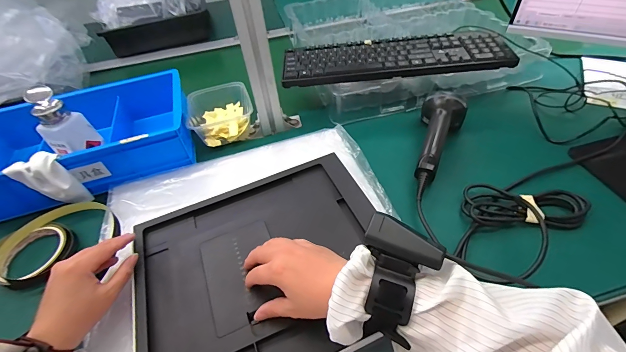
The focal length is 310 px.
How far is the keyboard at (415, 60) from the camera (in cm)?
57.6
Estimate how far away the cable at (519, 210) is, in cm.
41.5
